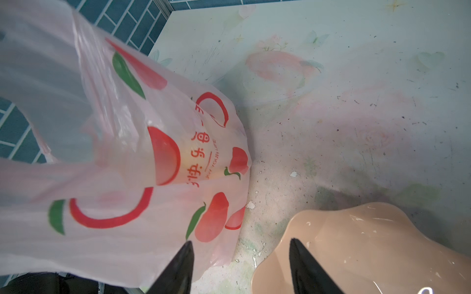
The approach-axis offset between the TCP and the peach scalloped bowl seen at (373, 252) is 7.7 cm.
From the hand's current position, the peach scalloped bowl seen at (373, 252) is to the right.
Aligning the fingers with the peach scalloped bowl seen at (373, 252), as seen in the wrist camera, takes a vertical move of 12.1 cm down.
